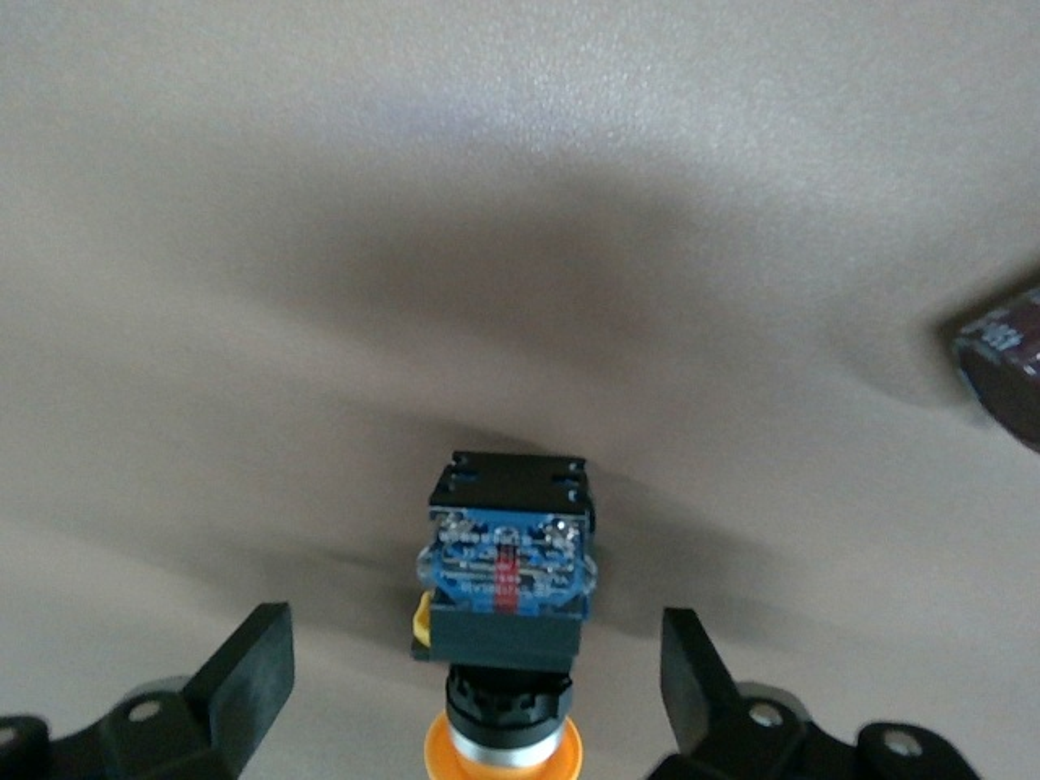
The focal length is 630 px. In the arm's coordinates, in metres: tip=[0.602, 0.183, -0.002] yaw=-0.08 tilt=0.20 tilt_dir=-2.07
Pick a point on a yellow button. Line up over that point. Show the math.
Yellow button: pixel (506, 649)
Where the gripper would land: (482, 621)
Error right in the image ≈ 0.009 m
Error up in the image ≈ 0.014 m (measured in the arm's xy plane; from this camera angle, the point appears below the landing spot)
Image right, in the arm's axes = (cos(yaw), sin(yaw)) = (cos(-0.08), sin(-0.08)) = (0.997, -0.080)
Image up, in the arm's axes = (-sin(yaw), cos(yaw)) = (0.080, 0.997)
Move = error right × image right + error up × image up = 0.009 × (0.997, -0.080) + 0.014 × (0.080, 0.997) = (0.010, 0.013) m
Goal = tip + move = (0.602, 0.183) + (0.010, 0.013) = (0.612, 0.196) m
Distance to move = √(0.010² + 0.013²) = 0.016 m
Lined up already (within 0.02 m)? 0.016 < 0.02, so yes
